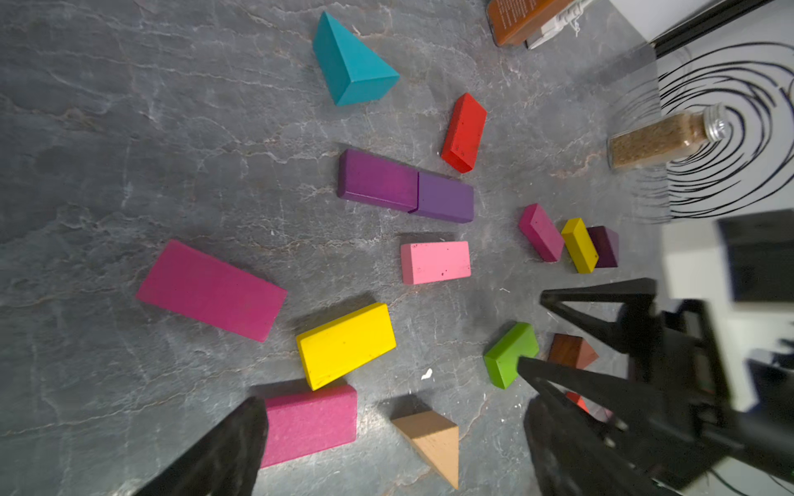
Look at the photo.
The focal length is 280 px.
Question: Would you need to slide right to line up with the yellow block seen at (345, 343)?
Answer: Nope.

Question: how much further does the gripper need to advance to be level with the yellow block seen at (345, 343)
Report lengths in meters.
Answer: 0.068

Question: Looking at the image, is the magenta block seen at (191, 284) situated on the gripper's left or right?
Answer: left

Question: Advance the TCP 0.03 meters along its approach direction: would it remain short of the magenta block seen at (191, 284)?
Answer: Yep.

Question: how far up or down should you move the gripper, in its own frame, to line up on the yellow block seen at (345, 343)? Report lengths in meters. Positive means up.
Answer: -0.039

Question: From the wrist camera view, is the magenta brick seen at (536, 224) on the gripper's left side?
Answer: Nope.

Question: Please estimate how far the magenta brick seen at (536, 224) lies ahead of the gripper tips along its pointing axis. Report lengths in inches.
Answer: 8.2

